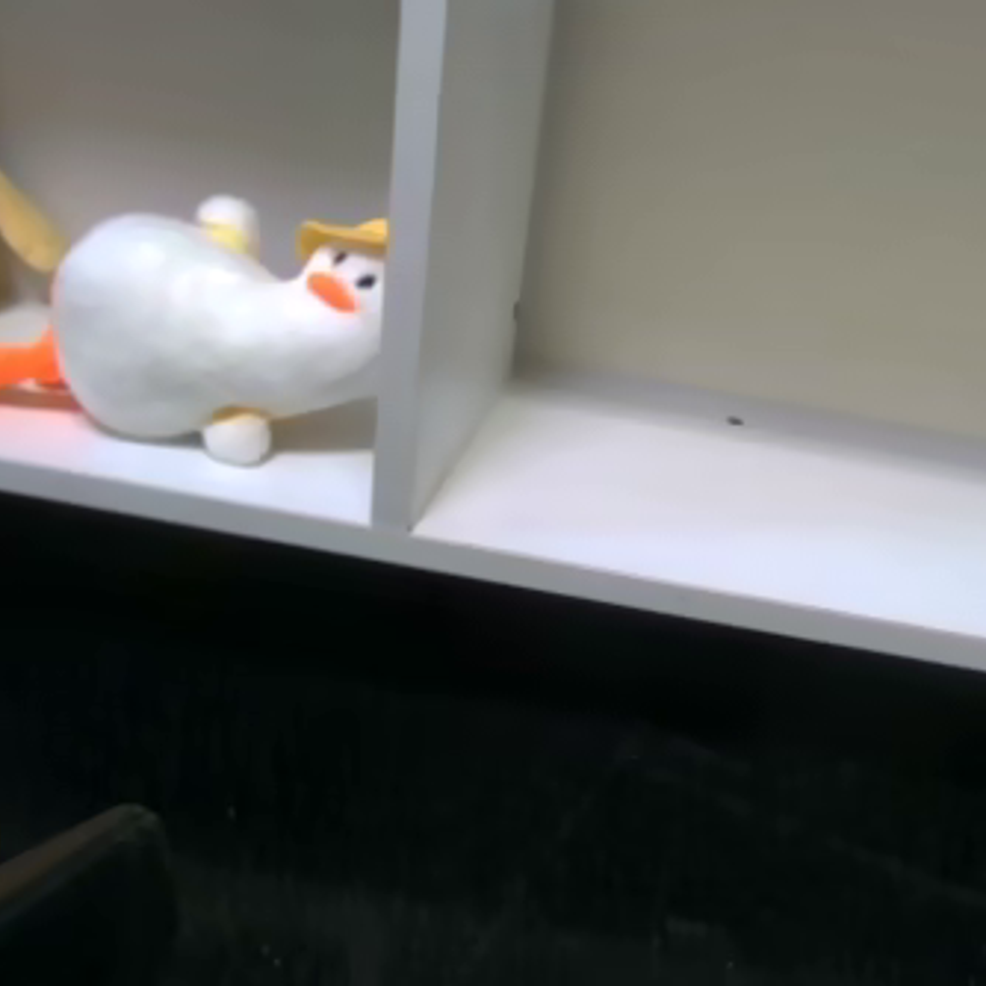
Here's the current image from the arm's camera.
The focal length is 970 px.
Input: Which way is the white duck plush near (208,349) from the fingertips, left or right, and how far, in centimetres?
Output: 14.3 centimetres to the left.
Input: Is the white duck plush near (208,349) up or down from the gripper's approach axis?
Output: Down.
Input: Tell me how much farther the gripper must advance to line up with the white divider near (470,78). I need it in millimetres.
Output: 241 millimetres.
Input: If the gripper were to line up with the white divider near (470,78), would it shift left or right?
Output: Left.
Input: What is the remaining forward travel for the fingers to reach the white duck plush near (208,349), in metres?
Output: 0.230 metres.
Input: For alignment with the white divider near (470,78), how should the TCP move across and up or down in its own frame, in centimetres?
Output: 5.3 centimetres to the left, then 5.9 centimetres up.
